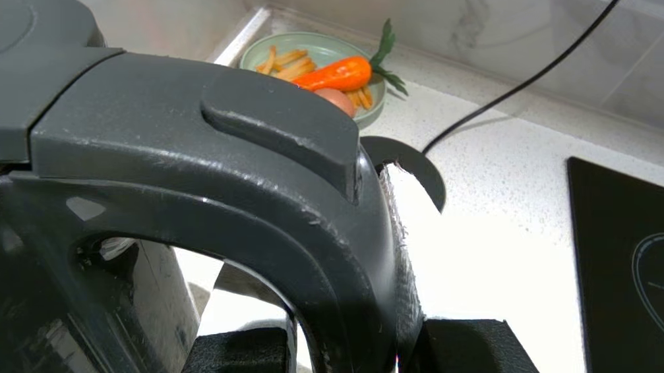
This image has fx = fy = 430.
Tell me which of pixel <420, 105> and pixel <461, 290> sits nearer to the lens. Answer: The closer one is pixel <461, 290>.
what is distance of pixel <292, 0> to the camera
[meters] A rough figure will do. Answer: Depth: 0.62 m.
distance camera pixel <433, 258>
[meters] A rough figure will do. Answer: It's roughly 0.09 m from the lens.
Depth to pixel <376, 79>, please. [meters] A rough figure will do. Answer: The camera is 0.59 m from pixel <376, 79>.
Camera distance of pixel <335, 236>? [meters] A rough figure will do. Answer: 0.07 m.
